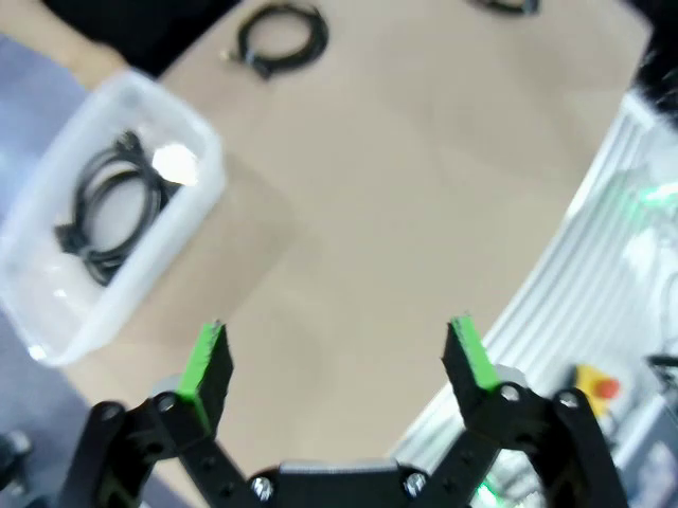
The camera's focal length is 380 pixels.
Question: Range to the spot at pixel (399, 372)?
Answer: Approx. 17.9 inches.

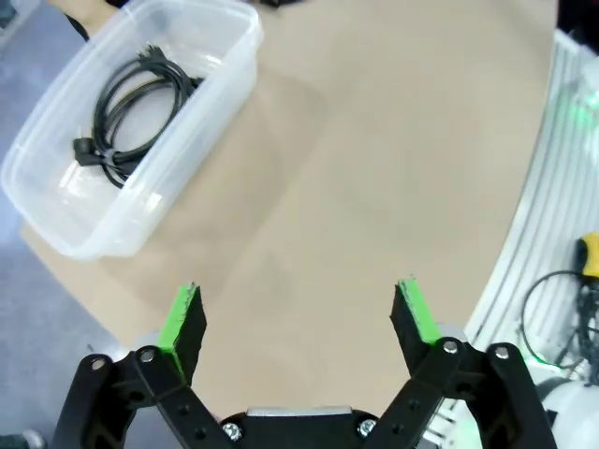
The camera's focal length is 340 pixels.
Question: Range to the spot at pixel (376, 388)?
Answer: Approx. 13.4 inches.

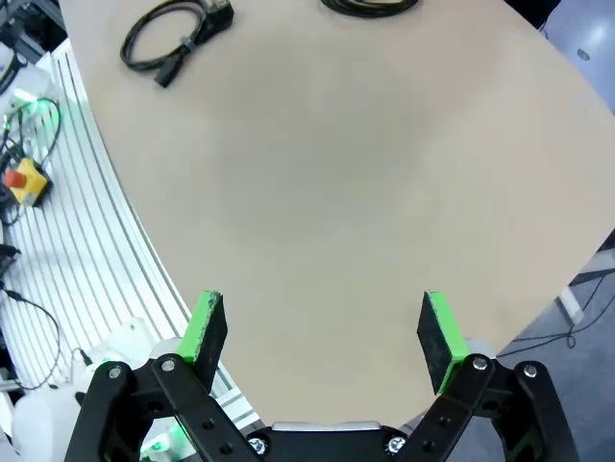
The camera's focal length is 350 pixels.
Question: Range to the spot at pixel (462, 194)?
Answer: Approx. 13.5 inches.

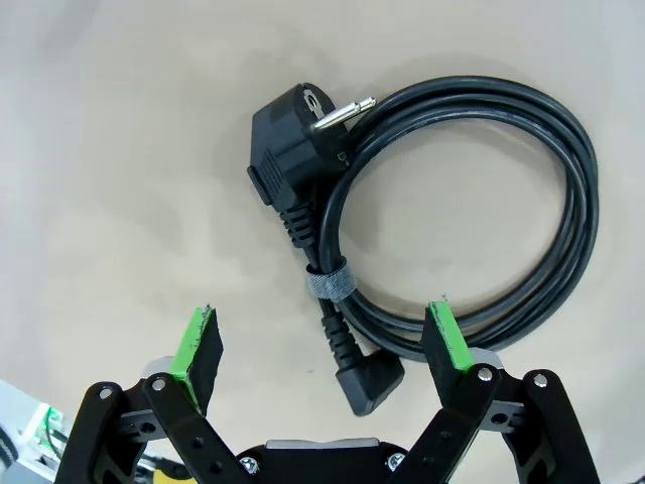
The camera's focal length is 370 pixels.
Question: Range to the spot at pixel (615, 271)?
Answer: Approx. 7.0 inches.

